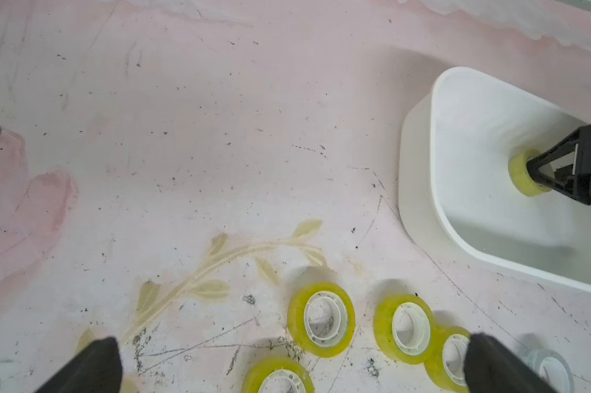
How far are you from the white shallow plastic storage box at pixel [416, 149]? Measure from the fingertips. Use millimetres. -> 254 millimetres
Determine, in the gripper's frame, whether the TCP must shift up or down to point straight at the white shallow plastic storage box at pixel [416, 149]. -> down
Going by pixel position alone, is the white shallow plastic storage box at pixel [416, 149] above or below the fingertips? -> above
